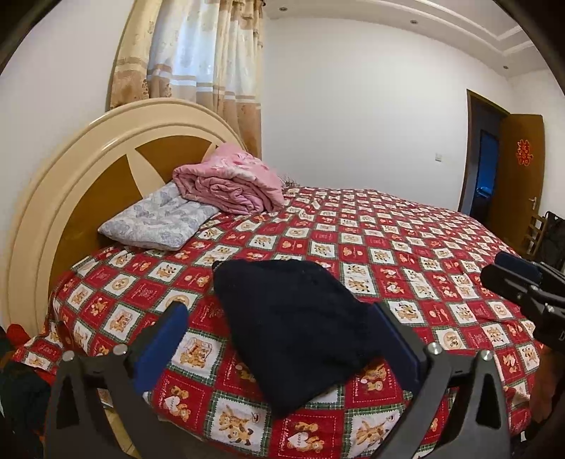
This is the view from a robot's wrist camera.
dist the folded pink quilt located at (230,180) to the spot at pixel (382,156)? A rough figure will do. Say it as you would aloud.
One hundred eighty-four centimetres
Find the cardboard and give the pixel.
Not in this picture
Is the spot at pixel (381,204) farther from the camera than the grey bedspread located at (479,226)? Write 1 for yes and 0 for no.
No grey bedspread in this image
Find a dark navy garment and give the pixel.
(297,328)
